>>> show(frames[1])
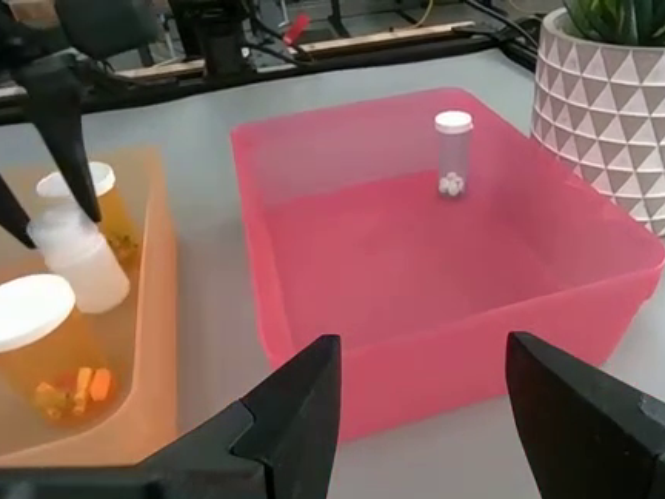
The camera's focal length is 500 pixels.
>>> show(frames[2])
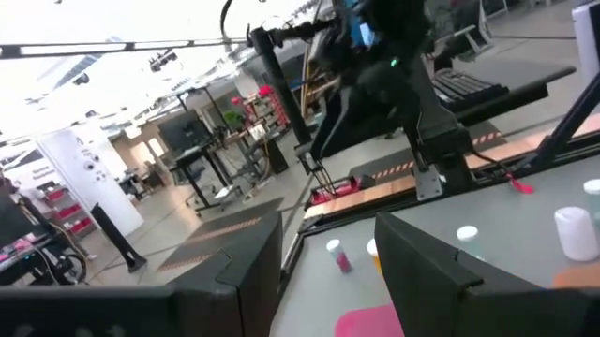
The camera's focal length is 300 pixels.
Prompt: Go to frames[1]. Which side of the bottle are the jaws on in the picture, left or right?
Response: right

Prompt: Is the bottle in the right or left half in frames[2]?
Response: right

